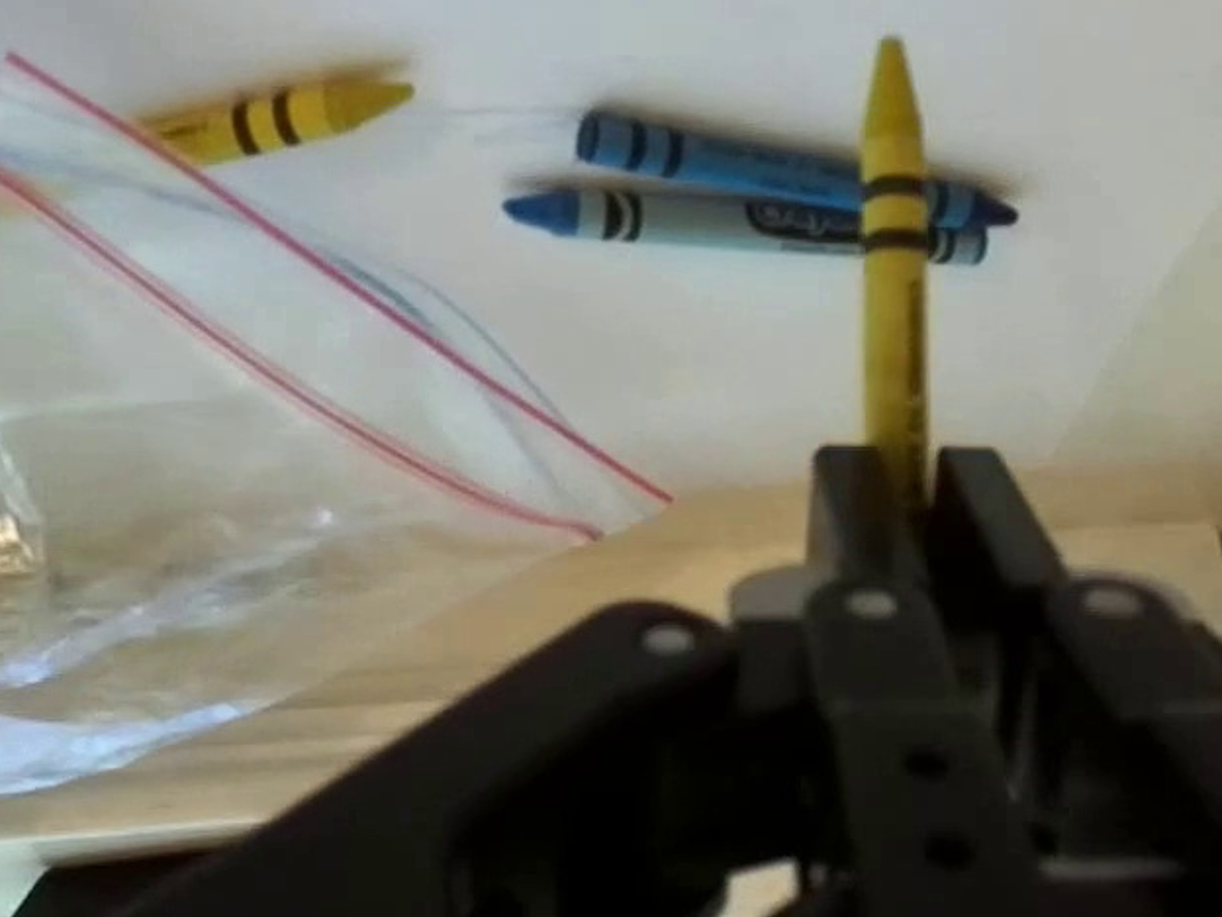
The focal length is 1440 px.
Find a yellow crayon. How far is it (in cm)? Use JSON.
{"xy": [226, 132], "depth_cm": 22.1}
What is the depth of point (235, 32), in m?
0.208
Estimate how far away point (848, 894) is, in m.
0.087
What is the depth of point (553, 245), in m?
0.263
